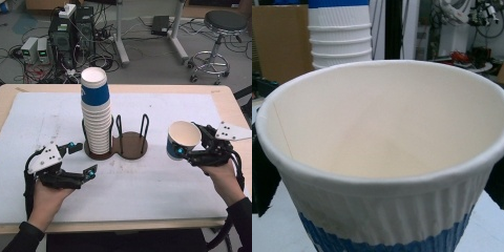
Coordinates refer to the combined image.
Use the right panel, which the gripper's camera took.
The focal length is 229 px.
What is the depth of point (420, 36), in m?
2.893
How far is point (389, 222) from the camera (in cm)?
5.3
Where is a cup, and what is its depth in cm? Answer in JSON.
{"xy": [384, 158], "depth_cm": 12.0}
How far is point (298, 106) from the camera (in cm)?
9.5
